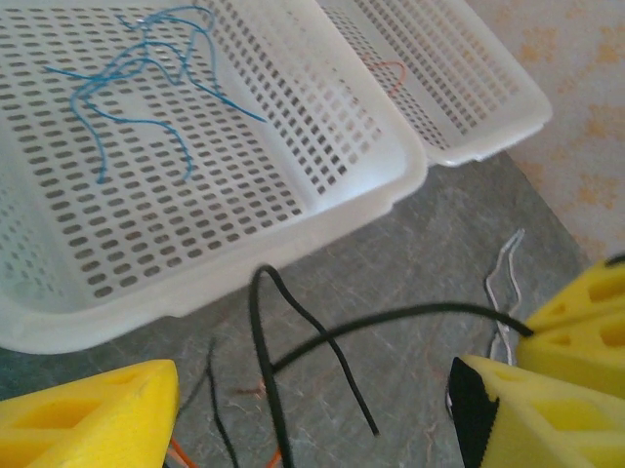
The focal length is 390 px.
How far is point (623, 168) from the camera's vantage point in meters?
0.51

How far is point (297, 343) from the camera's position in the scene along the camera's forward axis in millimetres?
282

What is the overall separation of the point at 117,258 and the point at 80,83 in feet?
0.50

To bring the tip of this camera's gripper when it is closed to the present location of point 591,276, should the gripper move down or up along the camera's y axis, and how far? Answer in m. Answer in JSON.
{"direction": "up", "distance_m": 0.021}

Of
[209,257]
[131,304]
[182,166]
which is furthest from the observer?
[182,166]

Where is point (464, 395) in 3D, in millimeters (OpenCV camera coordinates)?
(35, 36, 85)

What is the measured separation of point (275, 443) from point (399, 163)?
0.667 feet

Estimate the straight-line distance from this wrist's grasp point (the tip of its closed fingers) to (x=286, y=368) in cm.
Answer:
18.7

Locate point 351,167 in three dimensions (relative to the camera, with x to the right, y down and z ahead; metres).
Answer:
(0.034, -0.053, 0.302)

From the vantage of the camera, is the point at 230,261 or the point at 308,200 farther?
the point at 308,200

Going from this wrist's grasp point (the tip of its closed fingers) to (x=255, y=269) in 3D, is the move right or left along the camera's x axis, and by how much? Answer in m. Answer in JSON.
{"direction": "left", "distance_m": 0.025}

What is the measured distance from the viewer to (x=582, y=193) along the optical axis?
21.81 inches

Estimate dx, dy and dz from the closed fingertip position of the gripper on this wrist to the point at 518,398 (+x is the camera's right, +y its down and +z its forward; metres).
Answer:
(0.037, -0.005, -0.025)

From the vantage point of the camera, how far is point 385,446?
27.4 centimetres

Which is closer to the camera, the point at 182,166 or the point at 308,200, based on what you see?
the point at 182,166

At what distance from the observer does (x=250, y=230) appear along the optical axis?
299mm

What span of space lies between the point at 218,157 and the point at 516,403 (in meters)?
0.29

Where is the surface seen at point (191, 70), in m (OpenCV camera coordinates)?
(-0.107, -0.151, 0.351)

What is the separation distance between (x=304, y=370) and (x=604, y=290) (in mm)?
200

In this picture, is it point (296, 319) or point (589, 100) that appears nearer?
point (296, 319)

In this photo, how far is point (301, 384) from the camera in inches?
10.62

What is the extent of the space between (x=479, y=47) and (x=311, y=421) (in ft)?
1.47

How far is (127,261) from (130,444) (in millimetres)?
199

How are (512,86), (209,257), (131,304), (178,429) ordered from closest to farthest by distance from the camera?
(131,304) < (178,429) < (209,257) < (512,86)

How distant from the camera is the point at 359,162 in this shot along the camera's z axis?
0.30 metres

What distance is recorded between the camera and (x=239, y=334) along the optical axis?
0.879ft

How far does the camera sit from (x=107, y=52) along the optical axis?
322mm
